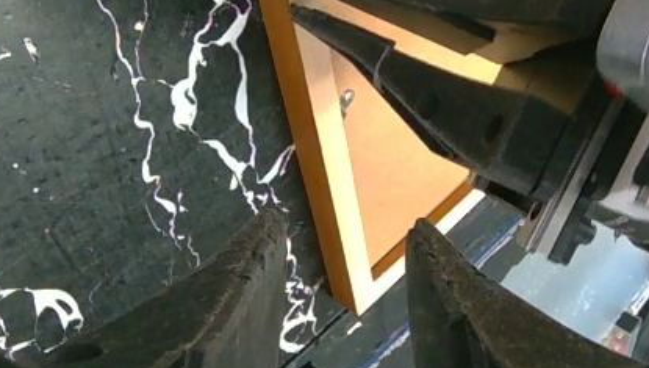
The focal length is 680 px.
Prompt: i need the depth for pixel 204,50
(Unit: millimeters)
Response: 254 millimetres

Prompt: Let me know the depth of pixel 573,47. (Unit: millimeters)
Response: 190 millimetres

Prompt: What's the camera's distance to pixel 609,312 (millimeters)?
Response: 914 millimetres

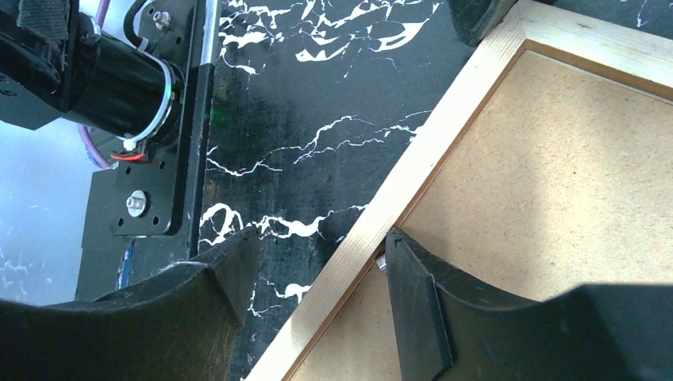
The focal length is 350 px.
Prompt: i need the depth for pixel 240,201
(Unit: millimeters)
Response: 213 millimetres

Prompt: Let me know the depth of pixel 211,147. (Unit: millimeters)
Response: 234 millimetres

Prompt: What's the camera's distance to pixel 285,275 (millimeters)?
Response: 189 millimetres

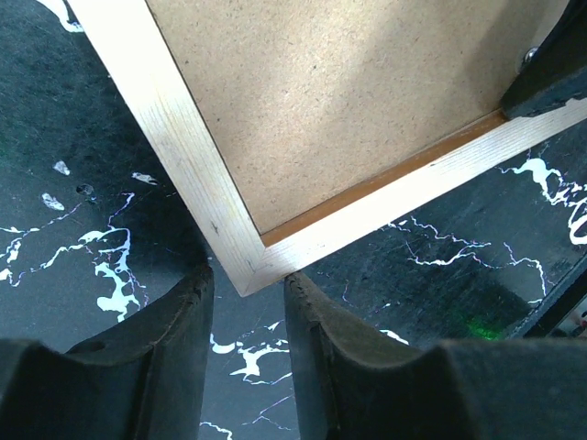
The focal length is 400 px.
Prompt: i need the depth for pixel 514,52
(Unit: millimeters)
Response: 138 millimetres

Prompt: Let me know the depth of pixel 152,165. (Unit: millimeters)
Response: 121 millimetres

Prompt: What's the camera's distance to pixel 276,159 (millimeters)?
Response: 124 millimetres

